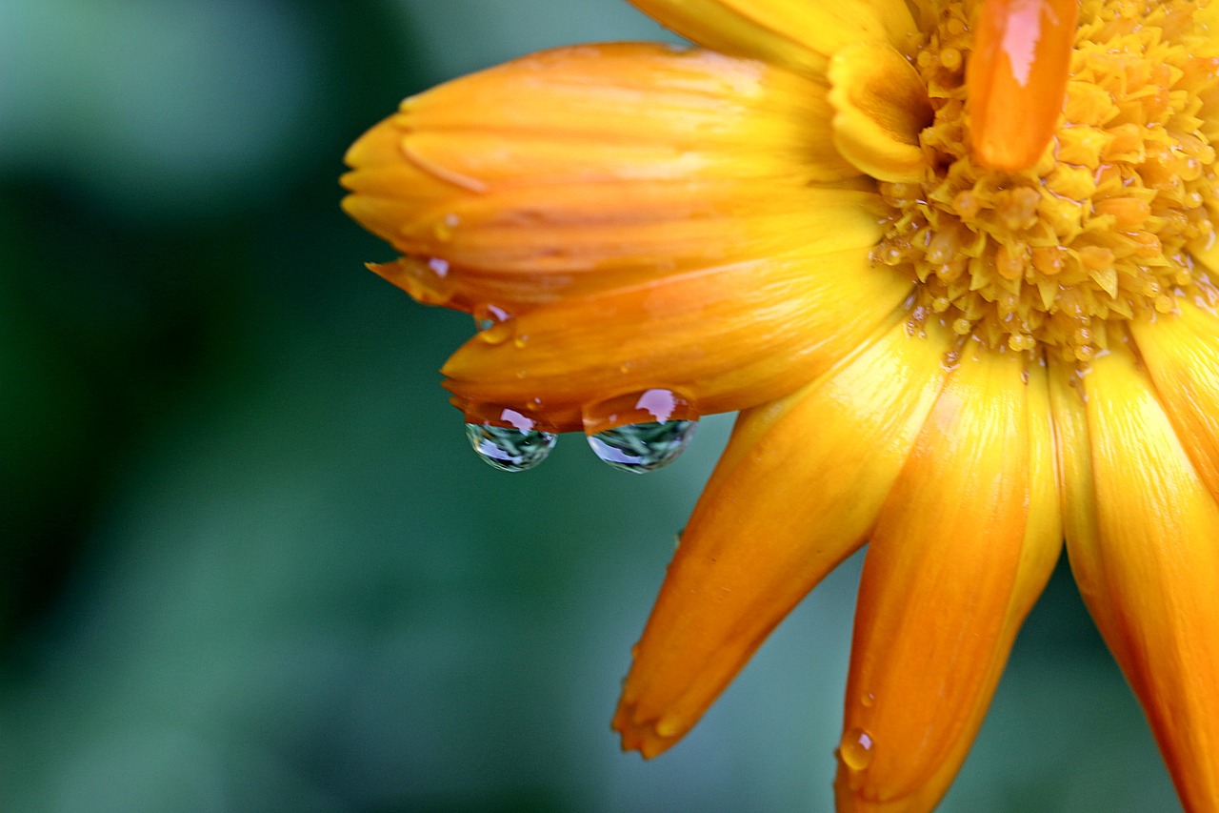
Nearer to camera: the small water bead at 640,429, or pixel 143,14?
The small water bead at 640,429
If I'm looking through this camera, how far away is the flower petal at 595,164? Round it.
3 inches
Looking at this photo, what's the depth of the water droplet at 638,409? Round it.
3 inches
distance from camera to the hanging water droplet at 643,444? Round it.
3 inches
